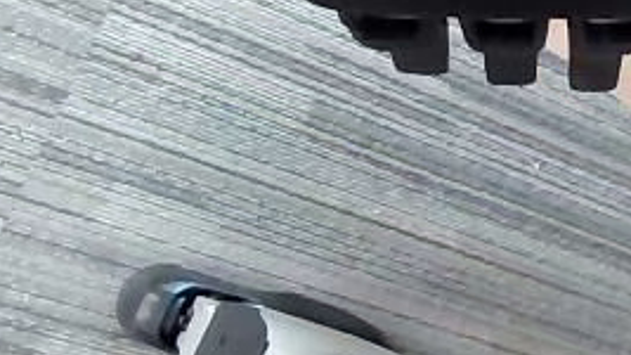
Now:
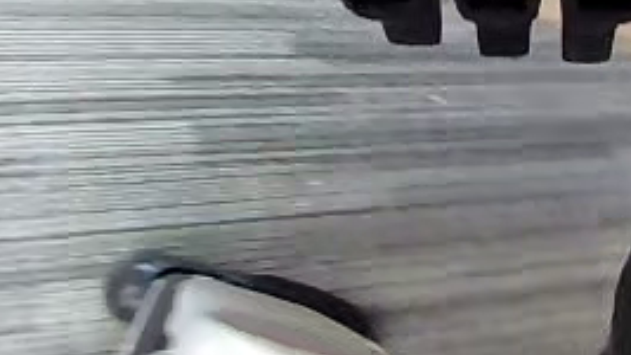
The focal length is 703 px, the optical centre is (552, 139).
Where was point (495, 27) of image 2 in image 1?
on the gripper
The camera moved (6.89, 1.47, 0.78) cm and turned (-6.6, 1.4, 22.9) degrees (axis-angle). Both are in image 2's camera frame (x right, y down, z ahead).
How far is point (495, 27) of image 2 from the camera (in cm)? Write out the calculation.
Match in image 1: it moves with the camera, so can't triangulate
Estimated depth ≈ 11.7 cm
